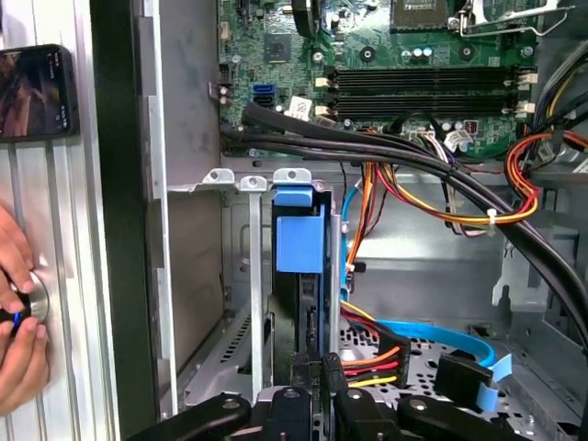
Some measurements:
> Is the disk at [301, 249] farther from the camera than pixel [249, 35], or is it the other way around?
Pixel [249, 35].
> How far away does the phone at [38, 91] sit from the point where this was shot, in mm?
About 324 mm.
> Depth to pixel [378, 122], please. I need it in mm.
About 286 mm.
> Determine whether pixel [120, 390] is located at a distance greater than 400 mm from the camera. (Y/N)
N.
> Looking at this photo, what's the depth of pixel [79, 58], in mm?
About 325 mm.
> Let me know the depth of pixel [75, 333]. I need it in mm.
About 367 mm.
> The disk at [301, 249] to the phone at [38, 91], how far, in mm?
About 311 mm.
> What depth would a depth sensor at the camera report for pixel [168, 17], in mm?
About 215 mm.
